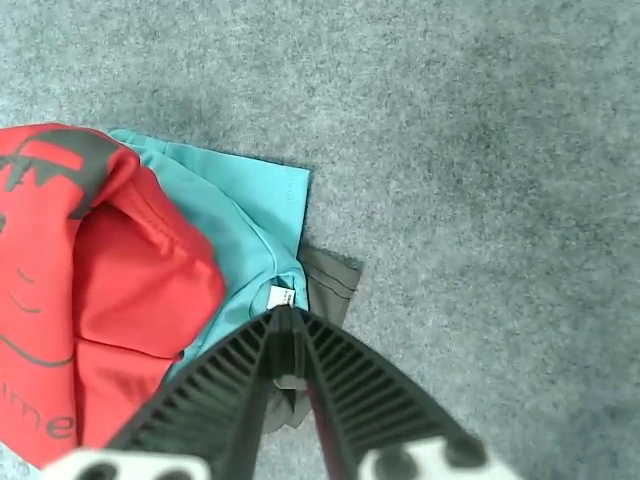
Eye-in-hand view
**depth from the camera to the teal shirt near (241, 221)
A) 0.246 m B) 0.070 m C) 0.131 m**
A) 0.246 m

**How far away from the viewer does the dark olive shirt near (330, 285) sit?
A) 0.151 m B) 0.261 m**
B) 0.261 m

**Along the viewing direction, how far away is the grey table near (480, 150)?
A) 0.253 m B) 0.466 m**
A) 0.253 m

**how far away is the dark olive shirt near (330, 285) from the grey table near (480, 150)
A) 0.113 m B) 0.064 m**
A) 0.113 m

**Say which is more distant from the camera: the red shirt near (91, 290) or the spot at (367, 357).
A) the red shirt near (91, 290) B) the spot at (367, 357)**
A) the red shirt near (91, 290)

